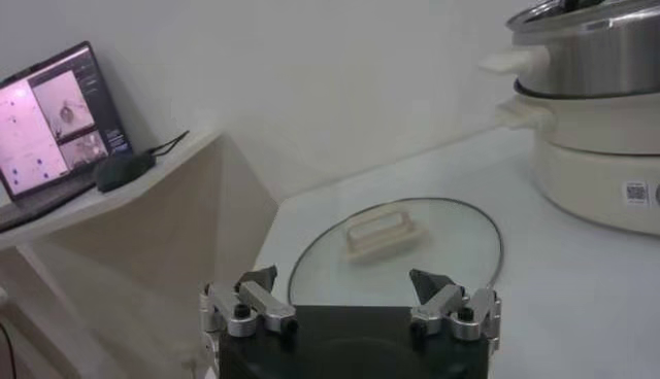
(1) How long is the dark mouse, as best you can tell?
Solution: roughly 3 inches
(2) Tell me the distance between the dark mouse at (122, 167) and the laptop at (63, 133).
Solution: roughly 14 inches
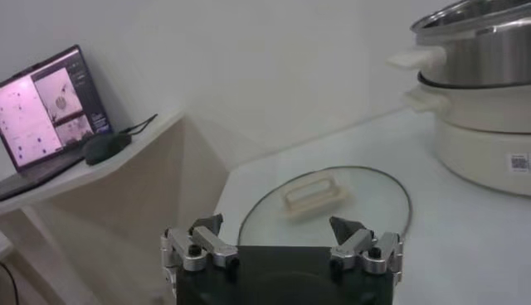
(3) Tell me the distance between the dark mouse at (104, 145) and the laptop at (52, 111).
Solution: roughly 15 inches
